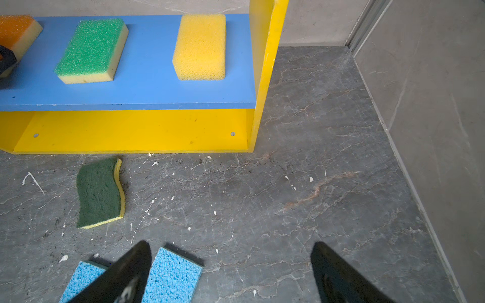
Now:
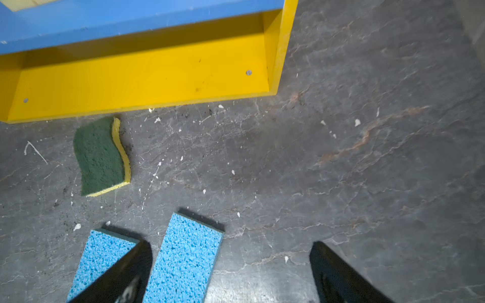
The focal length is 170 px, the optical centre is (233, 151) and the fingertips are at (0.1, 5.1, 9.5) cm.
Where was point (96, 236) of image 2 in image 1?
[84, 267]
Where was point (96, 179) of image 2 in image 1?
[93, 213]
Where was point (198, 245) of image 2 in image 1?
[179, 278]
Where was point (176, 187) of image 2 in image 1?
[165, 224]
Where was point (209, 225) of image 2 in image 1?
[191, 260]
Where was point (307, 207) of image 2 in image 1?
[273, 246]
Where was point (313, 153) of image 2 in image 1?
[279, 201]
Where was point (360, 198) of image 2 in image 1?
[313, 240]
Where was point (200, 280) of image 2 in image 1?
out of view
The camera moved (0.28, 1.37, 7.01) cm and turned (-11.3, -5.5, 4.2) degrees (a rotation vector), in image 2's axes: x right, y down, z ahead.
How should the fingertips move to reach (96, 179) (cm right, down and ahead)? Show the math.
Same point in image 1: (93, 213)
Lens distortion: small
With the camera's turn undone = (93, 213) rotated by (11.3, 5.5, -4.2) degrees = (128, 183)
Disparity in x = 128 - 96 = 32 px
Pixels from centre = 128 - 233 = -105 px
Depth = (focal length * move right - pixels from centre * move ahead) / disparity = (170 * 0.28 - (-105) * 7.01) / 32 = (47.6 - (-736.05)) / 32 = 783.65 / 32 = 24.5 cm
Right of the camera ≈ -19.8 cm
Down from the camera ≈ 3.8 cm
From the fingertips = (right, down, depth) - fingertips = (-19.8, 3.8, 24.5) - (0.1, 5.1, 9.5) = (-19.9, -1.3, 15.0) cm
Between the fingers? no
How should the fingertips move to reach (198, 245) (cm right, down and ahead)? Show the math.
Same point in image 1: (179, 278)
Lens distortion: small, but non-square pixels can throw off triangulation
Depth ≈ 22.4 cm
Right of the camera ≈ -4.7 cm
Down from the camera ≈ 11.6 cm
From the fingertips = (right, down, depth) - fingertips = (-4.7, 11.6, 22.4) - (0.1, 5.1, 9.5) = (-4.8, 6.5, 12.9) cm
Between the fingers? no
